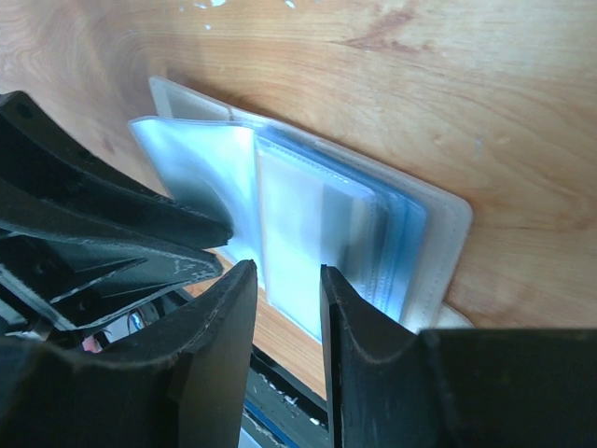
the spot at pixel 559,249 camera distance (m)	0.10
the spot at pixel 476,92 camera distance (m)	0.10
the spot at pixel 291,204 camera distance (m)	0.16
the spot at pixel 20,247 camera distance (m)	0.18
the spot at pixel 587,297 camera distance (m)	0.10
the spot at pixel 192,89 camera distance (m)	0.19
